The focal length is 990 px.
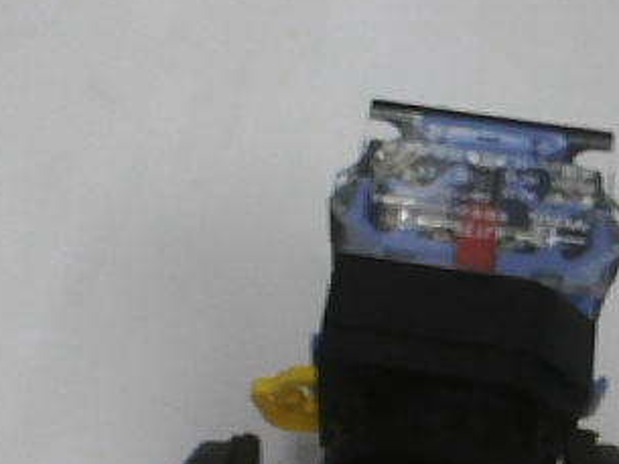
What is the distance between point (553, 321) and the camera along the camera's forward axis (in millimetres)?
110

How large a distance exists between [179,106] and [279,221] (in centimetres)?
2.7

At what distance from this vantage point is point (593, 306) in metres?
0.116

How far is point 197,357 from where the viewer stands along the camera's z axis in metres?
0.147

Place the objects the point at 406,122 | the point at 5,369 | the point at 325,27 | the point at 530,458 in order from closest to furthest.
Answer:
the point at 530,458 → the point at 406,122 → the point at 5,369 → the point at 325,27

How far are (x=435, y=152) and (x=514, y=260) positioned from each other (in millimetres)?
18

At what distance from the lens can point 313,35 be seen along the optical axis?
0.174 m

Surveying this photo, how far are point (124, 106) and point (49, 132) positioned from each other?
12 millimetres

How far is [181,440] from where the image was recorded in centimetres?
14.2

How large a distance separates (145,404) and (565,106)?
0.083 meters

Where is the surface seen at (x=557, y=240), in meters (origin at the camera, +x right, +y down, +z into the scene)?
(0.030, 0.001, 0.117)

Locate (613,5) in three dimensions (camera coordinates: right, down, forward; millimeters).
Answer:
(54, -40, 174)

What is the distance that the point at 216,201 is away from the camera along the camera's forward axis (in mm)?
159

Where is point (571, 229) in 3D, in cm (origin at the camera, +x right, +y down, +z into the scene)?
(3.2, 0.0, 11.8)

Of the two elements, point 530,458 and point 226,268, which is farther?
point 226,268

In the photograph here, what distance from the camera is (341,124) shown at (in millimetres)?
165

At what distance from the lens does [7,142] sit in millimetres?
166

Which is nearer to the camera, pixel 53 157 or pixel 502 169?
pixel 502 169

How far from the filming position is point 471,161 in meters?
0.124

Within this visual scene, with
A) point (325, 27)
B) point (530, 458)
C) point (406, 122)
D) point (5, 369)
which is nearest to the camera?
point (530, 458)

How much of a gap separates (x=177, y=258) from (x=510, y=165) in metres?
0.056

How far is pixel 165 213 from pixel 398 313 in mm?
58

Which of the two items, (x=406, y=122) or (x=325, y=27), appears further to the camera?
(x=325, y=27)
